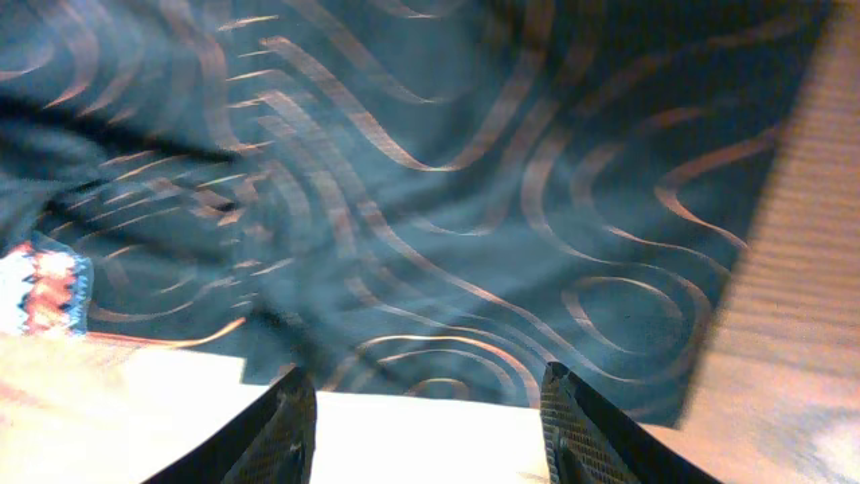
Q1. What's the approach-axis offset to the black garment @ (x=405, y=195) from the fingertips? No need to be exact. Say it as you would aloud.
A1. ten centimetres

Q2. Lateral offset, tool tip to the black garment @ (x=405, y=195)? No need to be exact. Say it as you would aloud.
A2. left one centimetre

